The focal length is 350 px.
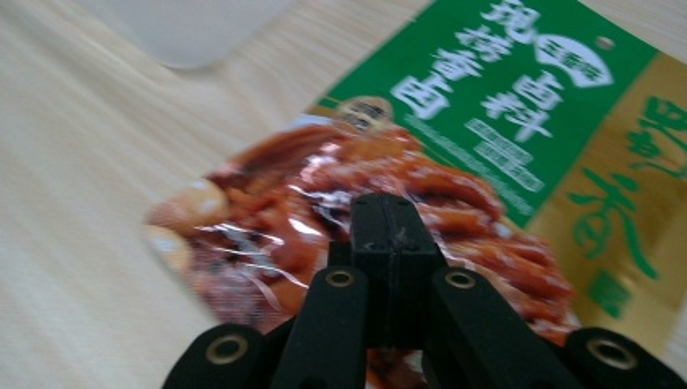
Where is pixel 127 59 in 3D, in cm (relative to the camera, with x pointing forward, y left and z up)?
(17.2, 10.6, 6.6)

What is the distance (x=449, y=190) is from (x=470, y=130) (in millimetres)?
37

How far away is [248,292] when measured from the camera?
0.375ft

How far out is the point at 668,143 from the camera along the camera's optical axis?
163 millimetres

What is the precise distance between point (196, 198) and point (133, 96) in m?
0.065

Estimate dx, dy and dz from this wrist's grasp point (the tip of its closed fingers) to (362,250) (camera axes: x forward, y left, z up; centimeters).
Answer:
(-3.7, 0.5, -0.5)

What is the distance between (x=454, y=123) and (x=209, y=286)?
0.404ft

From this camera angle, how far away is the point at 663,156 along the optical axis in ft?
0.525

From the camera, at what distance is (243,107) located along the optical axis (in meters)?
0.163

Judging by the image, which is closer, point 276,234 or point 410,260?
point 410,260

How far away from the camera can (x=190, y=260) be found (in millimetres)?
128

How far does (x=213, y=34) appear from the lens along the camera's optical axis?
181mm

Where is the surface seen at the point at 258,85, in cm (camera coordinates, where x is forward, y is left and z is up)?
(16.9, 4.1, 5.3)

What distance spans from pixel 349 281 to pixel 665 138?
0.600 feet

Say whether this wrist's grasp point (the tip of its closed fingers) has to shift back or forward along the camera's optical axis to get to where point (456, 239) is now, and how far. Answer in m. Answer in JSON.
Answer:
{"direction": "forward", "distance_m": 0.021}

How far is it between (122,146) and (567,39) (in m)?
0.229

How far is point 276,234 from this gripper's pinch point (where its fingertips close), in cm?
3.9

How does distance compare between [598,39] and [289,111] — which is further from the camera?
[598,39]

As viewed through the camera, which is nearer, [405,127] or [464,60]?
[405,127]

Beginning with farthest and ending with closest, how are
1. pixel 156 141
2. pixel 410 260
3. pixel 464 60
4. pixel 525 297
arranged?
pixel 464 60, pixel 156 141, pixel 525 297, pixel 410 260

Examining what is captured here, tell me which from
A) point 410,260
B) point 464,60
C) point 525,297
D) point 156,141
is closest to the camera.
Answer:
point 410,260

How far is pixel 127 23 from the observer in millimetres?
181

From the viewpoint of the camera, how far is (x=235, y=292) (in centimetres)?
12.1

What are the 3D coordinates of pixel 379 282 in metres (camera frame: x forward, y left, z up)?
(0.075, -0.008, -0.019)

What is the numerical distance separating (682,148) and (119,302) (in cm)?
24.7

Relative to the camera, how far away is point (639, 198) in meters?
0.149

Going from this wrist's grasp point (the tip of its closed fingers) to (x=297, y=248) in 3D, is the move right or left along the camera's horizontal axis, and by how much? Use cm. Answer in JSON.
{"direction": "left", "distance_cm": 2.3}
